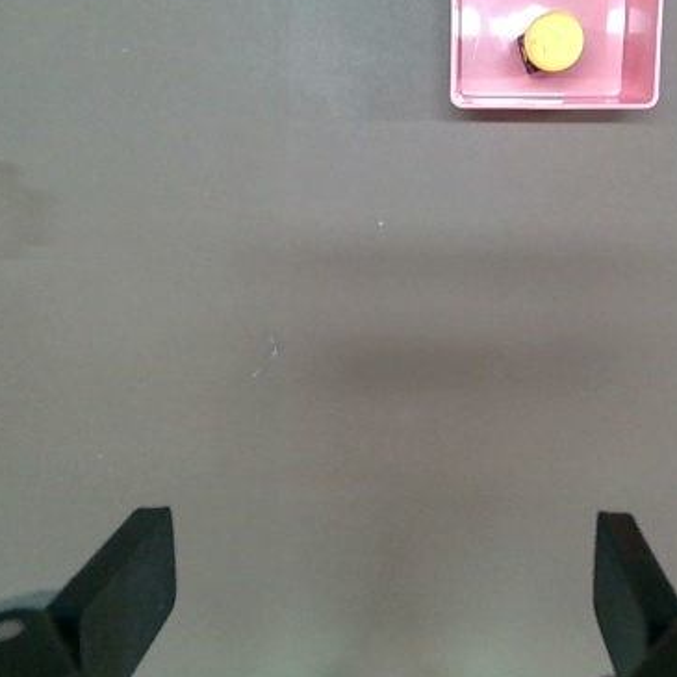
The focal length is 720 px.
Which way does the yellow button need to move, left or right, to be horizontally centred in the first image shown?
left

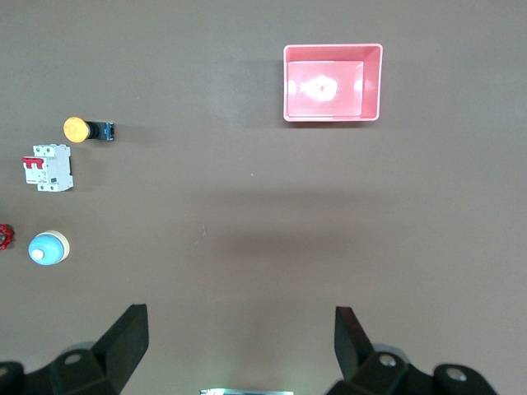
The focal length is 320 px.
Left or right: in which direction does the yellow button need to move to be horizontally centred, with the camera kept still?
right

